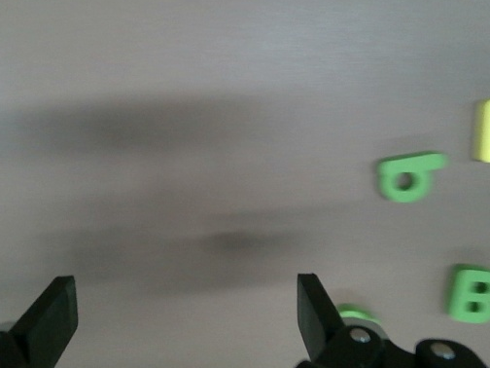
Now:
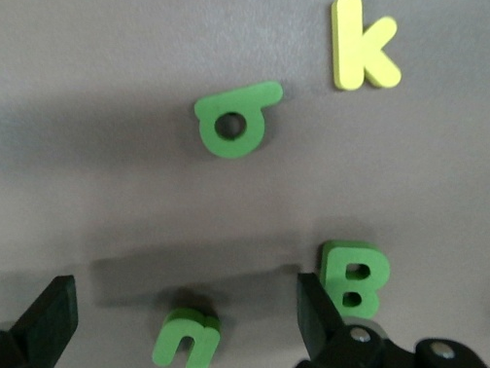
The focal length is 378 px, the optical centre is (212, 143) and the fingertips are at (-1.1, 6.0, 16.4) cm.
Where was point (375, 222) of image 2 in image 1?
out of view
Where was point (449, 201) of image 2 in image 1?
out of view
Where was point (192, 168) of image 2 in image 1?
[370, 206]
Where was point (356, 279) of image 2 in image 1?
[479, 293]
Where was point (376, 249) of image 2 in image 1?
out of view
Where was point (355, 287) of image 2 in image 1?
[478, 299]
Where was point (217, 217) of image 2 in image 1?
[383, 241]
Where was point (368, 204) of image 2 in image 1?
out of view
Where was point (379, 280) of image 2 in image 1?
out of view
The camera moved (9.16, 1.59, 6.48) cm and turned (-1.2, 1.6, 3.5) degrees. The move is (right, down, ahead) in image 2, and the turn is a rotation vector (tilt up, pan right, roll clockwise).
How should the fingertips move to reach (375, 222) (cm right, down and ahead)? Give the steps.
Match in image 1: out of view, so can't triangulate
Depth by eye: about 14.9 cm
Right of the camera = (x - centre x) * depth / focal length = (375 - 212) * 14.9 / 378 = 6.4 cm
Down from the camera = (y - centre y) * depth / focal length = (222 - 143) * 14.9 / 378 = 3.1 cm
From the fingertips = (right, down, depth) - fingertips = (6.4, 3.1, 14.9) - (-1.1, 6.0, 16.4) = (7.5, -2.9, -1.5) cm
Would the fingertips close on that exact spot? no
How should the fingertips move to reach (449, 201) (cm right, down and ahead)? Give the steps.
Match in image 1: out of view, so can't triangulate
Depth by eye: about 14.8 cm
Right of the camera = (x - centre x) * depth / focal length = (449 - 212) * 14.8 / 378 = 9.3 cm
Down from the camera = (y - centre y) * depth / focal length = (201 - 143) * 14.8 / 378 = 2.3 cm
From the fingertips = (right, down, depth) - fingertips = (9.3, 2.3, 14.8) - (-1.1, 6.0, 16.4) = (10.4, -3.7, -1.6) cm
Would the fingertips close on that exact spot? no
